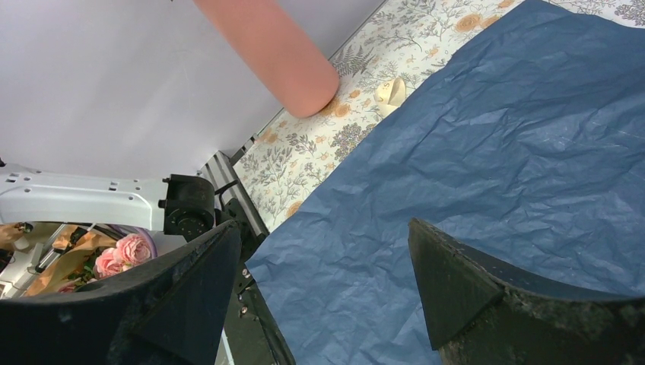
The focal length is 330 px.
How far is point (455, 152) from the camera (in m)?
0.40
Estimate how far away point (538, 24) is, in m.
0.41
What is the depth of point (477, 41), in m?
0.44
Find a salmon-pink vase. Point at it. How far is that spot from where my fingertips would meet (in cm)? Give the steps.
Where the fingertips would meet: at (323, 226), depth ≈ 14.9 cm
Salmon-pink vase: at (290, 65), depth ≈ 55.6 cm
Forward = object depth - fingertip depth = 55.6 - 14.9 = 40.7 cm
Right of the fingertips ≈ -5.9 cm
Down from the fingertips ≈ -22.3 cm
Straight-line distance = √(forward² + right² + down²) = √(40.7² + (-5.9)² + (-22.3)²) = 46.8 cm
